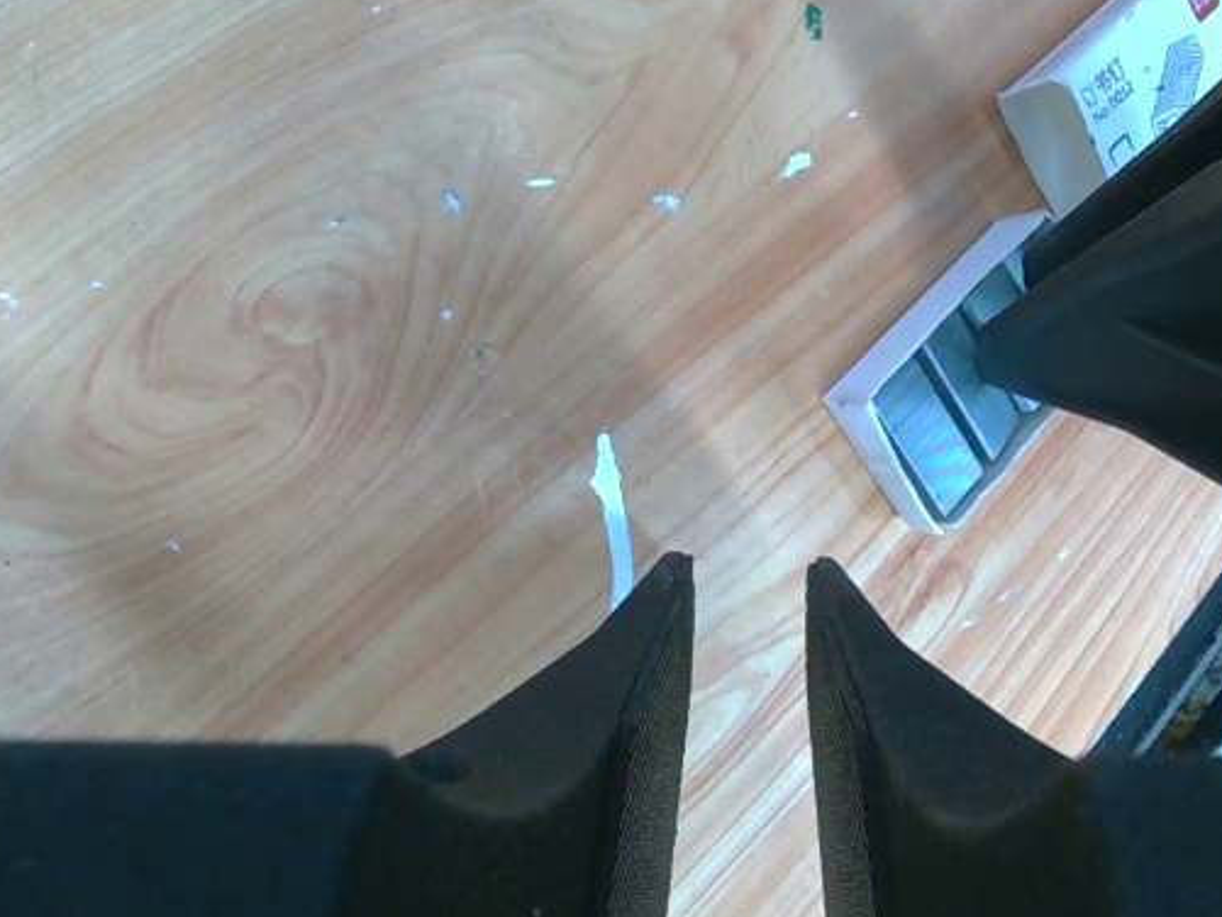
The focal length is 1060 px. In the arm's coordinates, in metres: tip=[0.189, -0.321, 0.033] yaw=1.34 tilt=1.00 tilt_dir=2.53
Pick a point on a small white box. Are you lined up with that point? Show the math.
Small white box: at (1159, 45)
Where the gripper would land if it went straight down: (664, 561)
Offset right in the picture ~ 0.094 m
Offset up in the picture ~ 0.099 m
Picture right, in the arm's axes = (cos(yaw), sin(yaw)) = (cos(1.34), sin(1.34)) = (0.229, 0.973)
Picture up, in the arm's axes = (-sin(yaw), cos(yaw)) = (-0.973, 0.229)
Move = offset right * picture right + offset up * picture up = 0.094 * (0.229, 0.973) + 0.099 * (-0.973, 0.229) = (-0.075, 0.114) m
Goal = tip + move = (0.189, -0.321) + (-0.075, 0.114) = (0.114, -0.207) m
Length of the move = sqrt((-0.075)**2 + 0.114**2) = 0.136 m
Lined up (within 0.02 m)? 0.136 >= 0.02, so no
